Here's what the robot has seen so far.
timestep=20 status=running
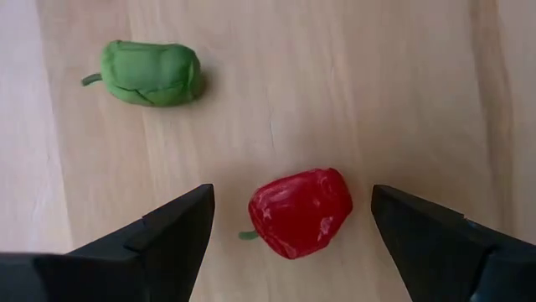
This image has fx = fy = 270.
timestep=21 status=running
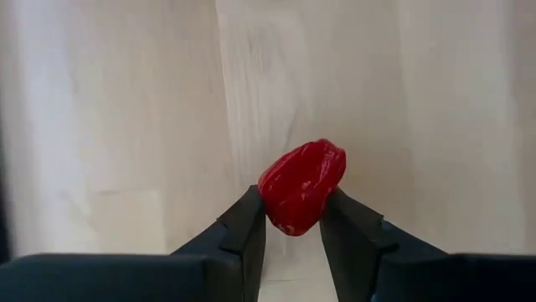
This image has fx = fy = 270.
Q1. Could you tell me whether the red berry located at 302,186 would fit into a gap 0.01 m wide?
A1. no

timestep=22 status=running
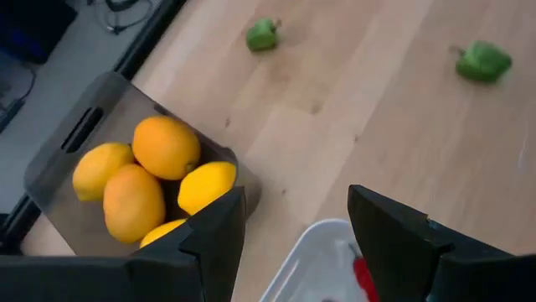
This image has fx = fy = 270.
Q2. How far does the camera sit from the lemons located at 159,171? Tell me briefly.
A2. Roughly 0.260 m.

